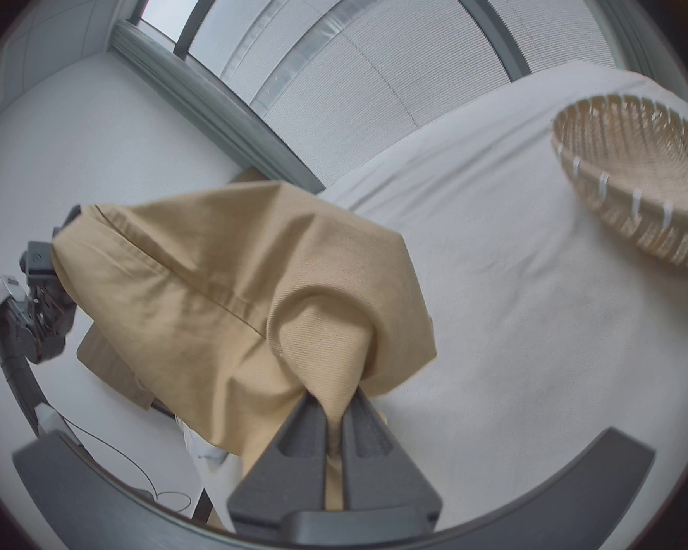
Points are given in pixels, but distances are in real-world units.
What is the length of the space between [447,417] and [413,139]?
991 mm

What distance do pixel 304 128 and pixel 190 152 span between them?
2.583 feet

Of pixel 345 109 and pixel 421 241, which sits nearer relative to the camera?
pixel 421 241

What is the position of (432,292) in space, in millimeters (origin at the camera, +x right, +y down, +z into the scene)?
(113, 22, 243)

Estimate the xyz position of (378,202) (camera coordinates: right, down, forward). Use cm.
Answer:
(9.5, -19.7, 52.9)

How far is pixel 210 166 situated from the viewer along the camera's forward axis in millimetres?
1087

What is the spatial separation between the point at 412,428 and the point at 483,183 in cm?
37.8

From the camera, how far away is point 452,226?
0.288m

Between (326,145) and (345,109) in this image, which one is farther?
(326,145)

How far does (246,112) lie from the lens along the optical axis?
3.340 ft

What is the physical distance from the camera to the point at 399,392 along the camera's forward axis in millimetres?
189

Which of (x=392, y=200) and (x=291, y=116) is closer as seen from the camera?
(x=392, y=200)

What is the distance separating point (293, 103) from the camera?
98.9 centimetres

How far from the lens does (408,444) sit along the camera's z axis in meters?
0.147

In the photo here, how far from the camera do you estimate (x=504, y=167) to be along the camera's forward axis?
275 mm

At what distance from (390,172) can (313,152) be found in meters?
0.817

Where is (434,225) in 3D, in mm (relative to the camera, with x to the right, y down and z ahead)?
(153, -83, 320)

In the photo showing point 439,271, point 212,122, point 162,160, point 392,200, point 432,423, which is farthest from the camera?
point 212,122

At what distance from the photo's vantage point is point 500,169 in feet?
0.918

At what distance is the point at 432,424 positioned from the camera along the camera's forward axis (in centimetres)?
14.8

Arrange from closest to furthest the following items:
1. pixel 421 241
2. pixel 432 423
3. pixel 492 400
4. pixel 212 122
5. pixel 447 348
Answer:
pixel 492 400 → pixel 432 423 → pixel 447 348 → pixel 421 241 → pixel 212 122

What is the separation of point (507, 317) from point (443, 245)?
0.145 metres

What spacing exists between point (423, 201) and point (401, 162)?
0.367m
